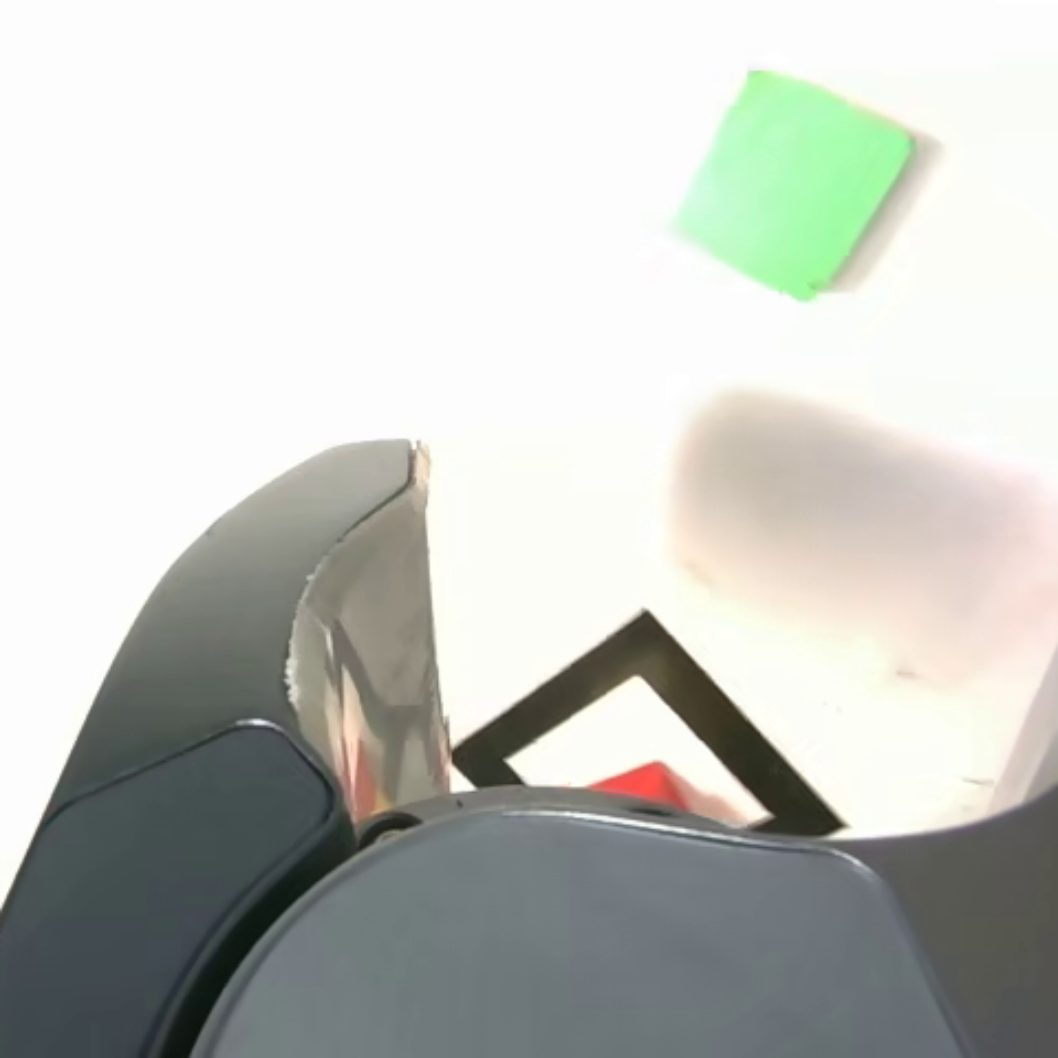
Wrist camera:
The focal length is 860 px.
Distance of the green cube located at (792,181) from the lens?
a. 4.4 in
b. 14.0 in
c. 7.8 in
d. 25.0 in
c.
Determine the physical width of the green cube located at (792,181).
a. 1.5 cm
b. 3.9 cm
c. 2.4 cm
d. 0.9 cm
b.
